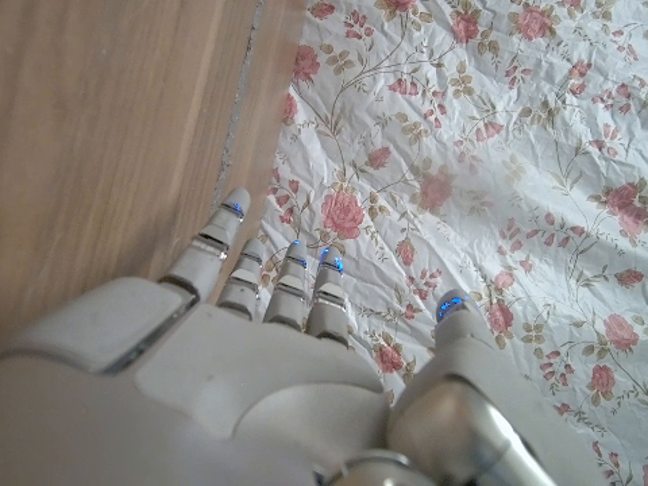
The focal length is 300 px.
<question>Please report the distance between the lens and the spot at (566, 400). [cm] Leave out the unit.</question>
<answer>54.9</answer>
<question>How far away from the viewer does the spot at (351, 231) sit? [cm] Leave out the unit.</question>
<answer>54.3</answer>
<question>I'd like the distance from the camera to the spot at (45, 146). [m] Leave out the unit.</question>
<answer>0.094</answer>
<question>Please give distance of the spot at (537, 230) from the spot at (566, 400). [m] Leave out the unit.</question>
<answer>0.287</answer>
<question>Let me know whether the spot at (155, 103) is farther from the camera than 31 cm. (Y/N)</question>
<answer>N</answer>
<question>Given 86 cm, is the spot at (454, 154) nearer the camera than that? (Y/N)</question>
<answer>Y</answer>
